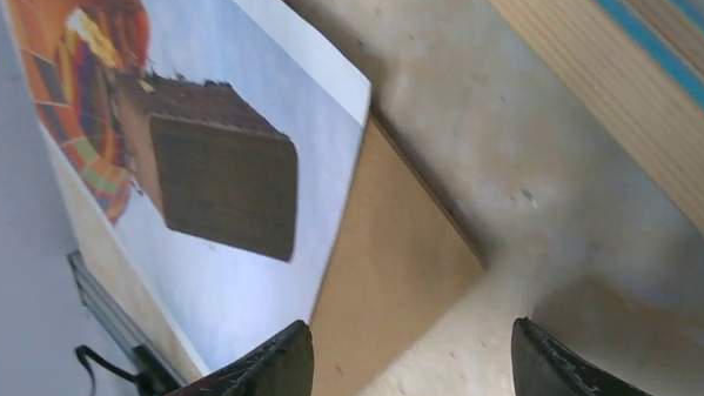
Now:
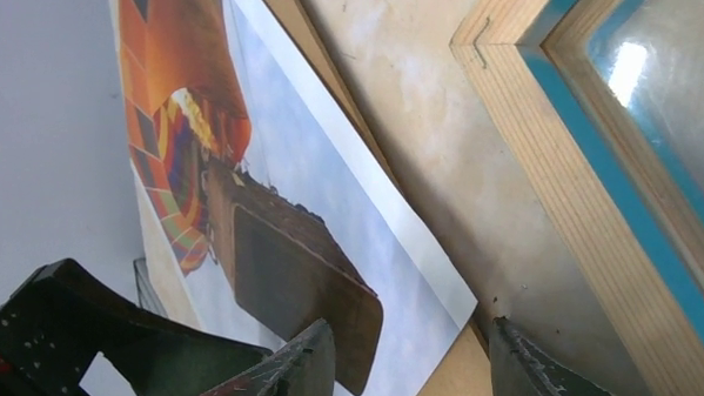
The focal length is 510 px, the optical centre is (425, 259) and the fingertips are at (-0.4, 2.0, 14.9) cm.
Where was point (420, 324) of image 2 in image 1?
[329, 146]
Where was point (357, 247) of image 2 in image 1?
[263, 95]
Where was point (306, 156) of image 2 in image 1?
[204, 23]
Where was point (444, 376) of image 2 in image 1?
[360, 191]
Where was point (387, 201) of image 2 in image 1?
[281, 25]
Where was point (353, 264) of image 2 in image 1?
[263, 117]
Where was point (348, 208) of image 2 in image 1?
[249, 56]
